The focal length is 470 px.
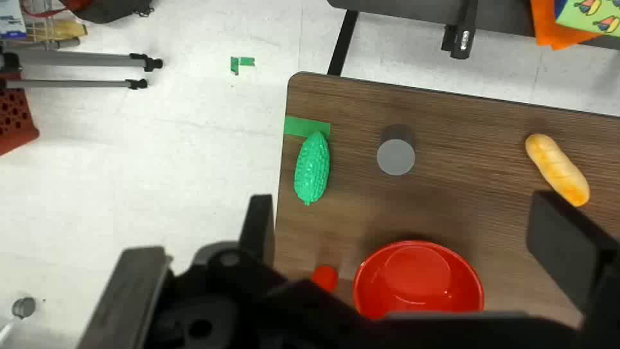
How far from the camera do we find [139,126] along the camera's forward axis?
1518 millimetres

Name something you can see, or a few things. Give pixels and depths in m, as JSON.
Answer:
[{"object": "corn cob", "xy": [312, 168], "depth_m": 0.559}]

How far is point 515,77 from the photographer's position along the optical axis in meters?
1.179

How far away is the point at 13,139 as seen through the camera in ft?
5.114

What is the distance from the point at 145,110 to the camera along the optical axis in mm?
1491

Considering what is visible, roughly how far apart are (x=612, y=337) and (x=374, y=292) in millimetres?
565

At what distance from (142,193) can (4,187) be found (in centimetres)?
57.2

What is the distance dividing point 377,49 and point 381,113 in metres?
0.711

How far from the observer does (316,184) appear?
0.563 meters

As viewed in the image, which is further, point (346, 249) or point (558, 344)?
point (346, 249)

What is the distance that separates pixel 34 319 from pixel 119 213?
2.294ft

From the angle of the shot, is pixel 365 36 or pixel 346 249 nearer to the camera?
pixel 346 249

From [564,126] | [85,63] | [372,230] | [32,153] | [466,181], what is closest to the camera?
[564,126]

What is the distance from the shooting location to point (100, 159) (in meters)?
1.606

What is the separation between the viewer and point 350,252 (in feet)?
2.174

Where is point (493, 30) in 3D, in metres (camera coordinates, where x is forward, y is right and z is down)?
(0.508, 0.201, -0.158)

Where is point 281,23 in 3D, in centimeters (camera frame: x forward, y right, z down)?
(128.0, -7.7, -41.4)

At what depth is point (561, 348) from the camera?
87 mm
